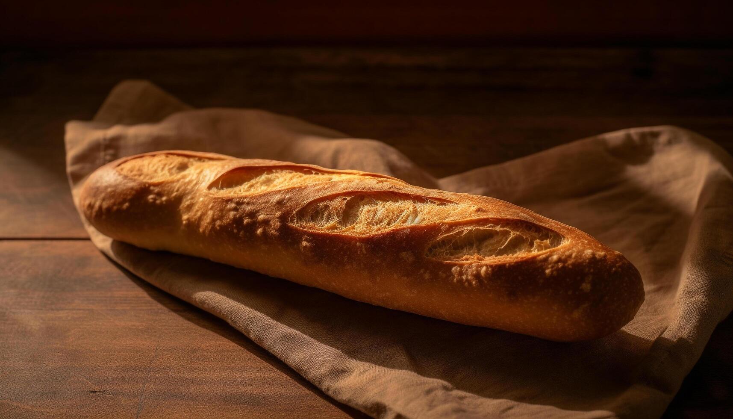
Would the loaf of bread go between two walls 10 cm apart?
(a) No (b) Yes
b

Give the true size of the loaf of bread along its longest axis.
(a) 181.7 cm (b) 83.1 cm (c) 38.0 cm (d) 17.4 cm
c

